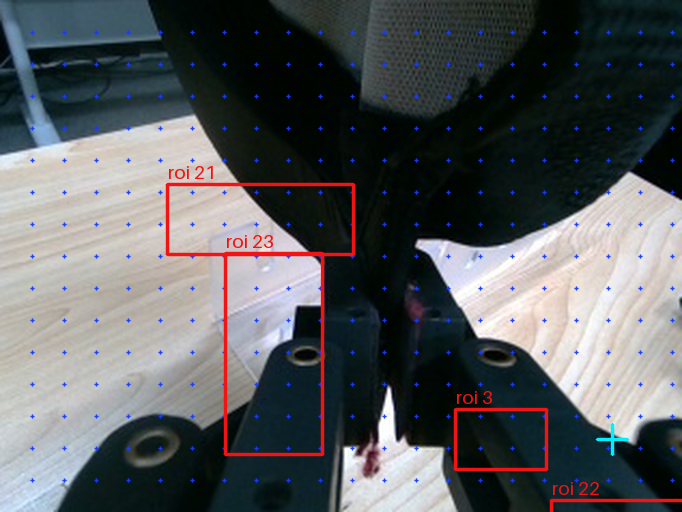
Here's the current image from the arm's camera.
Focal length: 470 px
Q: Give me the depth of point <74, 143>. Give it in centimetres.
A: The camera is 37.6 centimeters from point <74, 143>.
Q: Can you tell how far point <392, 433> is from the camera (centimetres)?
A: I'd estimate 24.6 centimeters.
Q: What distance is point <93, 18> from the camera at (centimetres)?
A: It's roughly 148.3 centimeters from the lens.
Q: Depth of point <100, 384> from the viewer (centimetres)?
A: I'd estimate 23.6 centimeters.
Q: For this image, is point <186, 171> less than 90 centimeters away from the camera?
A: Yes
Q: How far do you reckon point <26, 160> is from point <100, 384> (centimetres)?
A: About 21.6 centimeters apart.
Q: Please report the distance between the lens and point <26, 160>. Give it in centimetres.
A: Somewhere near 35.1 centimeters.
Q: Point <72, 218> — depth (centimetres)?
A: I'd estimate 31.6 centimeters.
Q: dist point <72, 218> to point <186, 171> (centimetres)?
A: 9.5 centimeters or so.
